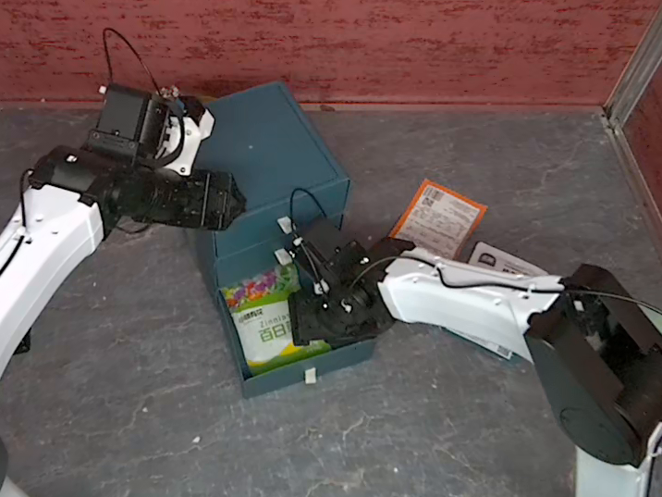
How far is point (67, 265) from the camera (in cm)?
54.4
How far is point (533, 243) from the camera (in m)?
1.061
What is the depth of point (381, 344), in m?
0.938
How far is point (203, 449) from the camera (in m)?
0.851
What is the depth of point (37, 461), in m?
0.842
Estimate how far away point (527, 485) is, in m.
0.829
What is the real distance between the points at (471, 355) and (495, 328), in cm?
40.5
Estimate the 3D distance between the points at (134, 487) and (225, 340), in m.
0.220
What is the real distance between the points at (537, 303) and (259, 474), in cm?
46.5
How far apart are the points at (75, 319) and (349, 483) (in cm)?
43.9
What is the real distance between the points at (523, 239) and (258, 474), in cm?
54.2
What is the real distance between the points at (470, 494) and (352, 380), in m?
0.195
